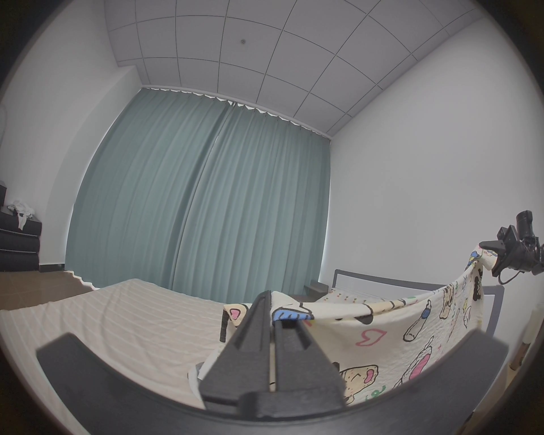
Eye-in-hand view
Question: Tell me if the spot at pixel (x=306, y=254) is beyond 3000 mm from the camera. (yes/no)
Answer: No

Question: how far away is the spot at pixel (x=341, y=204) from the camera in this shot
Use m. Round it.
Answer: 1.71 m

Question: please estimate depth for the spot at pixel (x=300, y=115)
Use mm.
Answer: 1966 mm

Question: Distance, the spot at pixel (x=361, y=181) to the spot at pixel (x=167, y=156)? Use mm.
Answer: 2238 mm

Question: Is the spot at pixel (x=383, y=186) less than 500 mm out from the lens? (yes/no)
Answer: No

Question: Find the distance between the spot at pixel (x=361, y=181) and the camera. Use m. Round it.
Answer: 1.45 m

